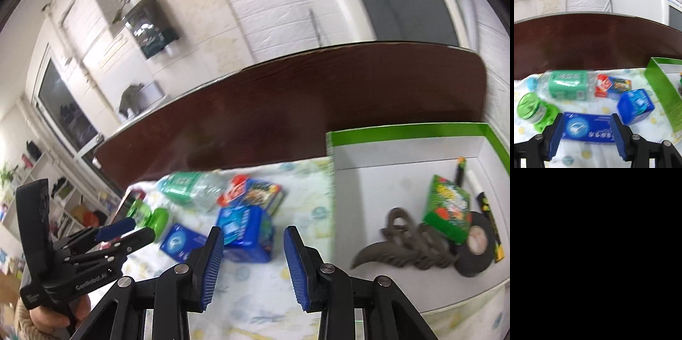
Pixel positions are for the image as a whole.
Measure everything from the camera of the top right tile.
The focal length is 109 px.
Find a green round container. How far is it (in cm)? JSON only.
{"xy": [531, 109], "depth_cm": 13.7}
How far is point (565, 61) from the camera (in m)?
0.245
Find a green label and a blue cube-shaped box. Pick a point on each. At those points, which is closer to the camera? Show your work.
Green label: at (567, 84), depth ≈ 20.8 cm
Blue cube-shaped box: at (635, 107), depth ≈ 17.8 cm
Depths: 17.8 < 20.8
Closer to the camera: blue cube-shaped box
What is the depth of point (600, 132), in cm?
18.3
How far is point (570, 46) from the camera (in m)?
0.220
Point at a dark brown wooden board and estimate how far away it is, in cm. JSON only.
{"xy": [574, 43], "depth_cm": 21.6}
